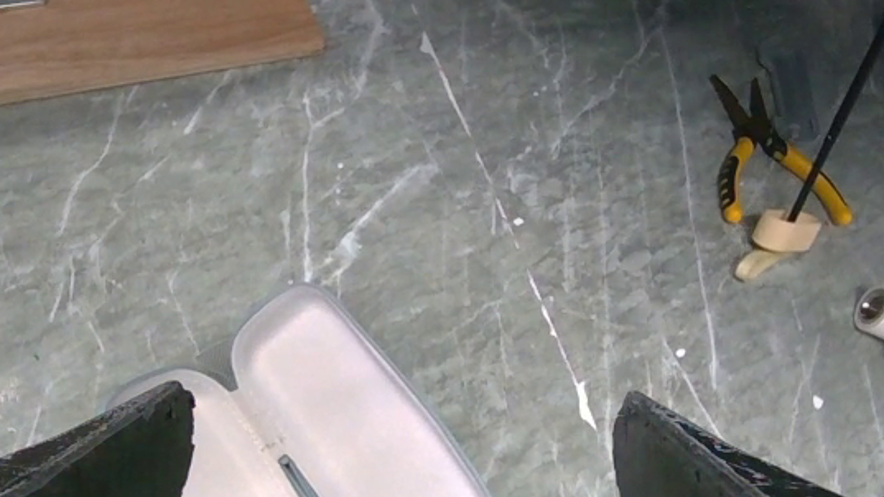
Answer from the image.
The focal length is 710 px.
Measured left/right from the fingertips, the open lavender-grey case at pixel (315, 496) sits 5.9 centimeters to the left.
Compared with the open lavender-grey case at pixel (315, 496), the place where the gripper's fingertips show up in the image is higher.
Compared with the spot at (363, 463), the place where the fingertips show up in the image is higher.
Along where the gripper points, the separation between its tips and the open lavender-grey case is 8.7 centimeters.
